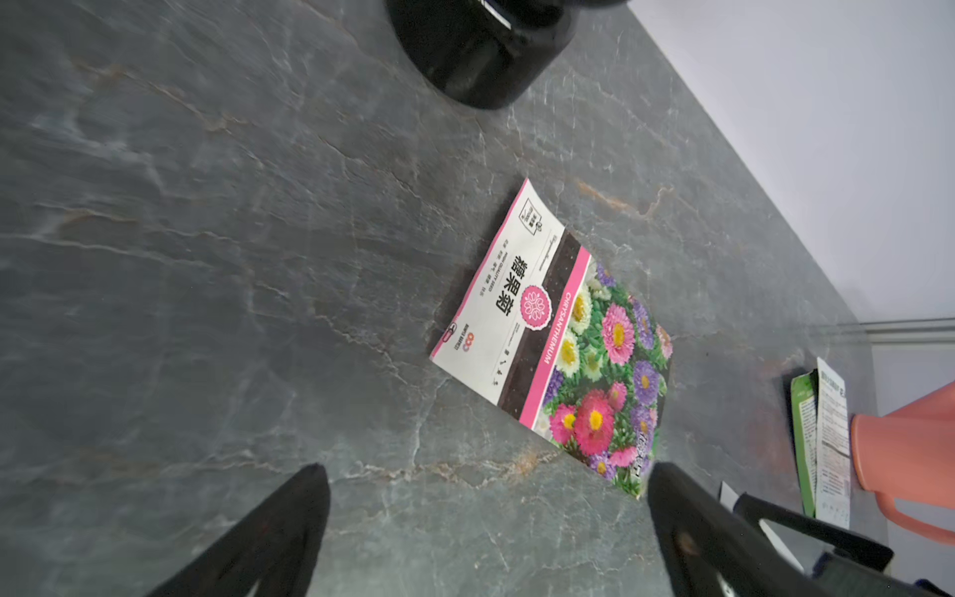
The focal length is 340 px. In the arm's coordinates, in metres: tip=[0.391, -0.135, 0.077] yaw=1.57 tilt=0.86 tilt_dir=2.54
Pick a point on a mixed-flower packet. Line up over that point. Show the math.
Mixed-flower packet: at (552, 341)
Spot straight below the gripper: (404, 445)
Offset right in the image ≈ 0.087 m
Offset up in the image ≈ 0.045 m
Image right, in the arm's axes = (cos(yaw), sin(yaw)) = (cos(1.57), sin(1.57)) = (0.001, 1.000)
Image up, in the arm's axes = (-sin(yaw), cos(yaw)) = (-1.000, 0.001)
Move = offset right * image right + offset up * image up = 0.087 * (0.001, 1.000) + 0.045 * (-1.000, 0.001) = (-0.045, 0.087) m
Goal = tip + move = (0.391, -0.135) + (-0.045, 0.087) = (0.346, -0.048) m
Length of the move = sqrt((-0.045)^2 + 0.087^2) = 0.098 m
Lined up already (within 0.02 m)? 0.098 >= 0.02, so no
